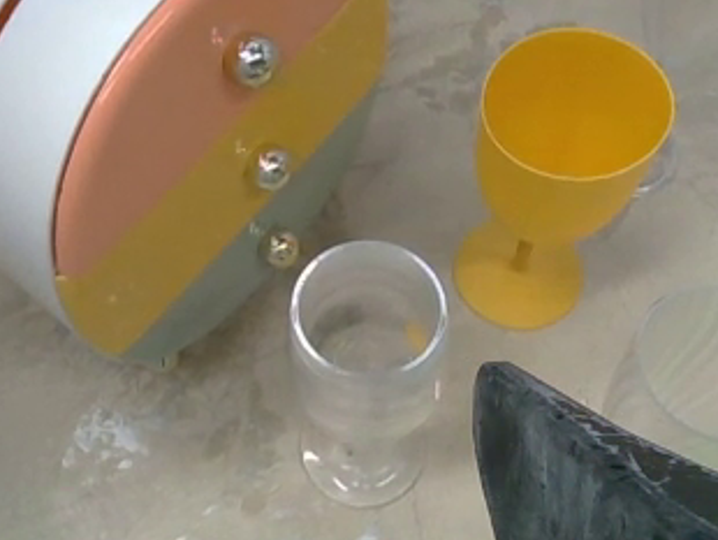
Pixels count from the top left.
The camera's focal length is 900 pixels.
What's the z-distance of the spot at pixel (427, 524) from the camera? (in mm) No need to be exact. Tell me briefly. Maybe 485 millimetres.
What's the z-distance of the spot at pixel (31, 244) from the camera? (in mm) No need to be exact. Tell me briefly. Maybe 347 millimetres.
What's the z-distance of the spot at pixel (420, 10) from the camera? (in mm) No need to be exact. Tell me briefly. Maybe 650 millimetres.
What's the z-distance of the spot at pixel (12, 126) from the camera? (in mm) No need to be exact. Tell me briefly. Maybe 328 millimetres.
